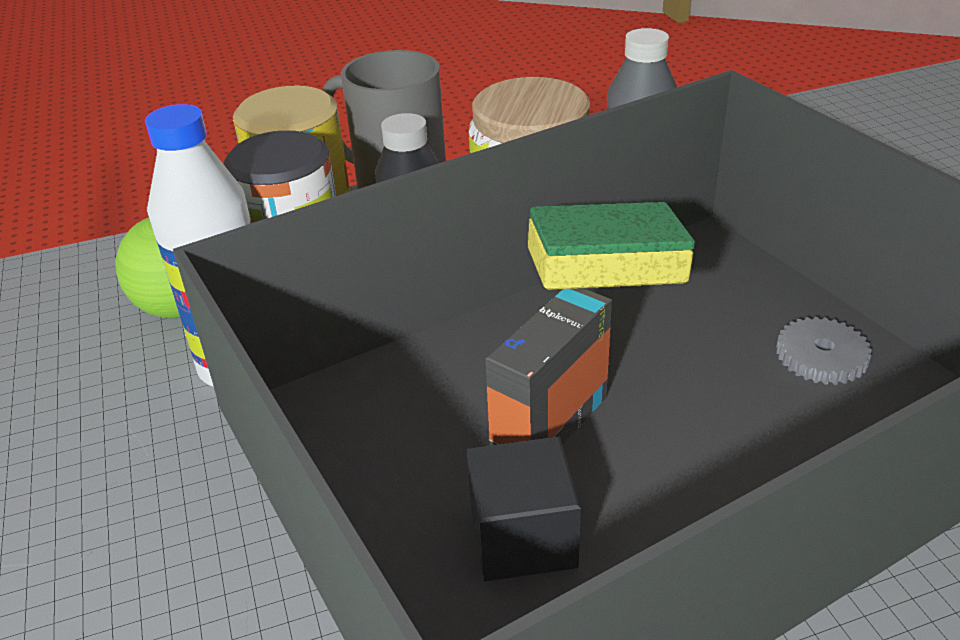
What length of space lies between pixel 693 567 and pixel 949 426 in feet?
0.48

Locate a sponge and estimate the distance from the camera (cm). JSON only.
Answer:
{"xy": [609, 245], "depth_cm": 51.8}

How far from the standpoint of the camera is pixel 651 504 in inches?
19.84

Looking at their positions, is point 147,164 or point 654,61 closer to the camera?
point 654,61

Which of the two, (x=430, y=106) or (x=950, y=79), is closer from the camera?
(x=430, y=106)

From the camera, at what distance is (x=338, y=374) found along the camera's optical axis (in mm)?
598

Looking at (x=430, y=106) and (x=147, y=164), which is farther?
(x=147, y=164)

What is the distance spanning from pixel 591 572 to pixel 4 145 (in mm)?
2278

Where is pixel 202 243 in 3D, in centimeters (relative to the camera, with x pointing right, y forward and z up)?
(-15.2, 51.1, 4.2)

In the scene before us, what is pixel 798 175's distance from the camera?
63.1cm

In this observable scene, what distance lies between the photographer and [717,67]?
2.48m

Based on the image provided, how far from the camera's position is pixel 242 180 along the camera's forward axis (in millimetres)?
567

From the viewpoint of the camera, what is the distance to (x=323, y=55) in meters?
2.66

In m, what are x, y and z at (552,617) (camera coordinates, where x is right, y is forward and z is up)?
(0.025, 0.320, -0.102)

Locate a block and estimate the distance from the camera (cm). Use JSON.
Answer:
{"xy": [524, 508], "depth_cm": 44.4}

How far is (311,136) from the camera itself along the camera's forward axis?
0.60 metres

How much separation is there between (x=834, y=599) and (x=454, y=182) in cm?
31.6

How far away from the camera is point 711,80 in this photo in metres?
0.65

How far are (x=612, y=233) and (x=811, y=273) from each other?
199 mm
